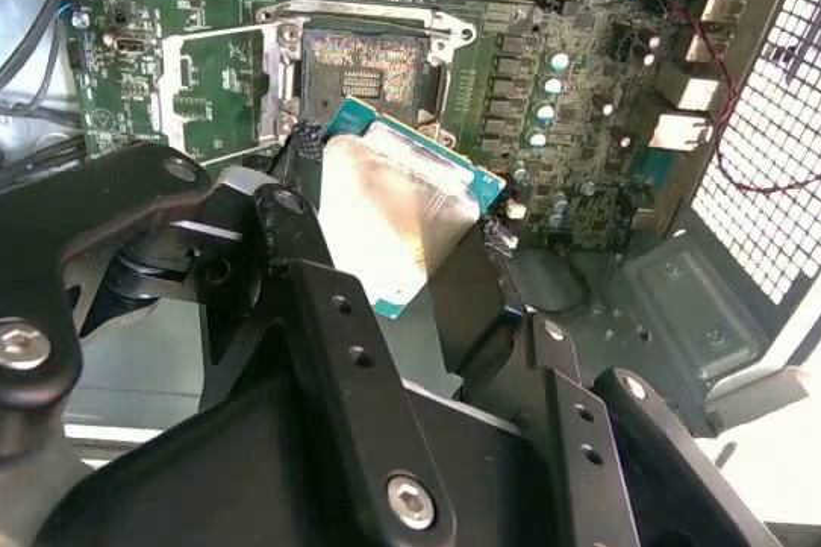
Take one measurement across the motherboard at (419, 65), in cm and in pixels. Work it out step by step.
True span ≈ 29.1 cm
Endpoints: (71, 65), (689, 65)
Span in the image = 689 − 71 = 618 px
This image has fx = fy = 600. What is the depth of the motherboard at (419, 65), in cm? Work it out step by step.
Distance from the camera = focal length × true span ÷ span in the image = 600 × 29.1 ÷ 618 = 28.3 cm
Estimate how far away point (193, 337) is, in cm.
27.4
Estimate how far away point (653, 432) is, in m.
0.10
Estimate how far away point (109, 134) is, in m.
0.31
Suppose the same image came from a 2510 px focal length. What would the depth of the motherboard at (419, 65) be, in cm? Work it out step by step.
Distance from the camera = focal length × true span ÷ span in the image = 2510 × 29.1 ÷ 618 = 118.2 cm
